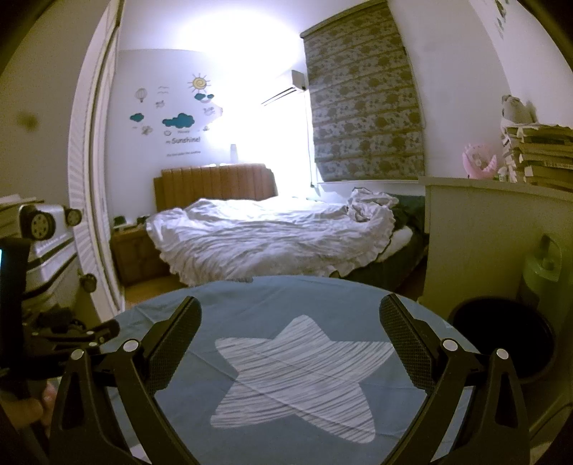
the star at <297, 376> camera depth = 20.8 cm.
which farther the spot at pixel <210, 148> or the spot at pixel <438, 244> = The spot at pixel <210, 148>.
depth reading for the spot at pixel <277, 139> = 275.1 cm.
